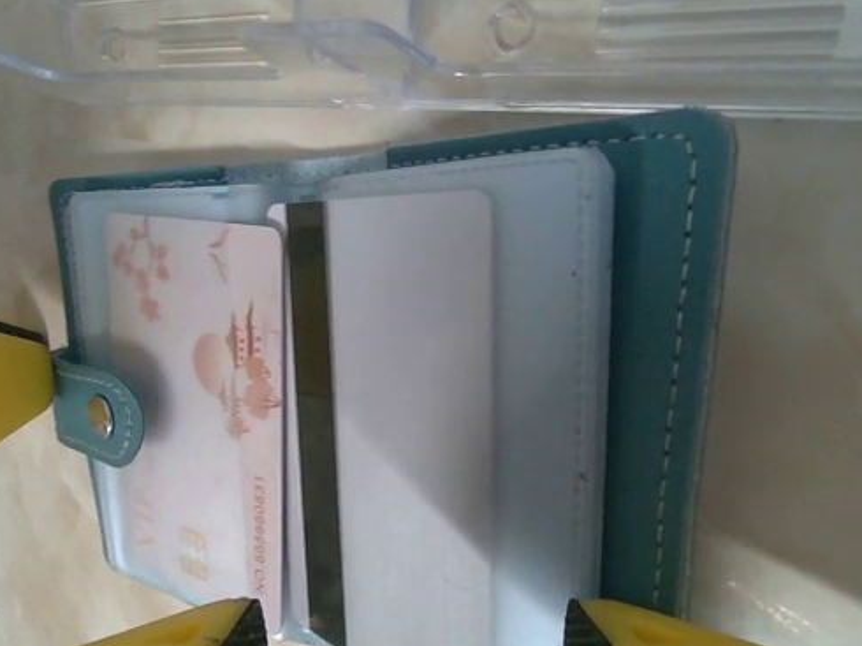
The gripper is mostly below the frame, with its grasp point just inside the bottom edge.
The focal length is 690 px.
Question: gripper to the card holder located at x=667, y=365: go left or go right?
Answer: Right, as far as I can tell.

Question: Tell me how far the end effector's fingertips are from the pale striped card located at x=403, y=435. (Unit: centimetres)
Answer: Around 3.2 centimetres to the pale striped card located at x=403, y=435.

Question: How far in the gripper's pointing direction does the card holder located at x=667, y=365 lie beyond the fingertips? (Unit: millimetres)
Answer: Roughly 12 millimetres.

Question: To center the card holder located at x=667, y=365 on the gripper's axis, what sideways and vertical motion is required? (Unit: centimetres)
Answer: The sideways and vertical offset from the gripper's axis to the card holder located at x=667, y=365 is 3.2 centimetres to the right and 3.4 centimetres up.

